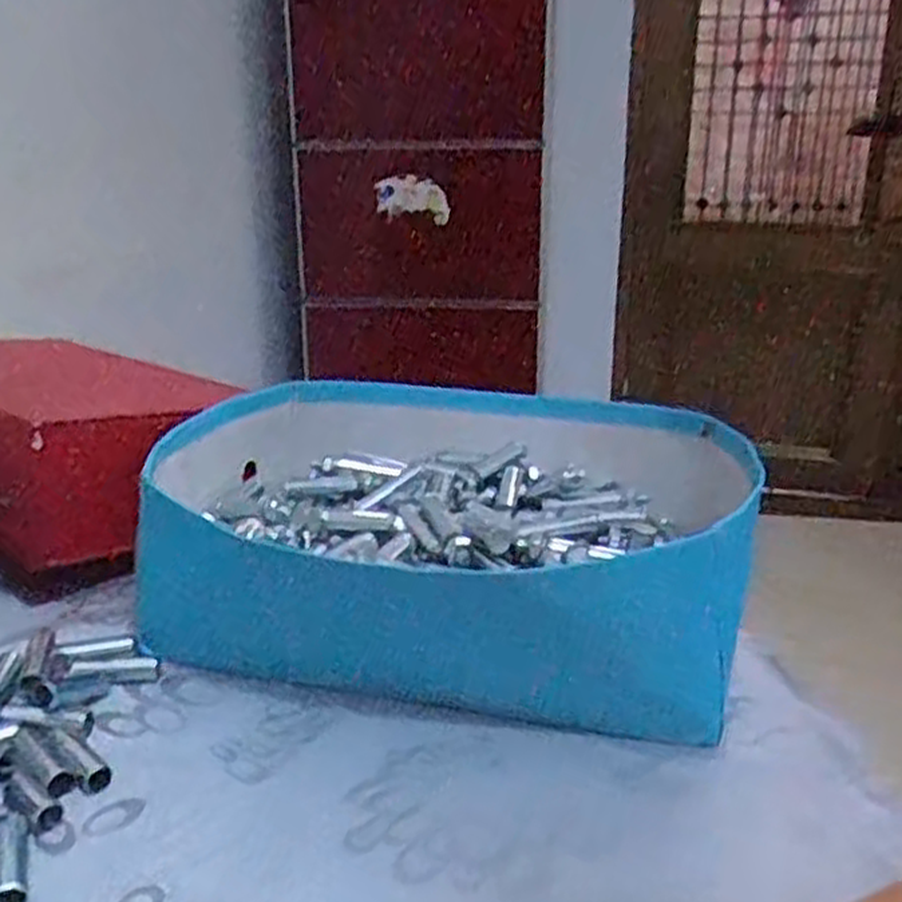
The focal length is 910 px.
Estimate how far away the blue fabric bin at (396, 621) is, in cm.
50.7
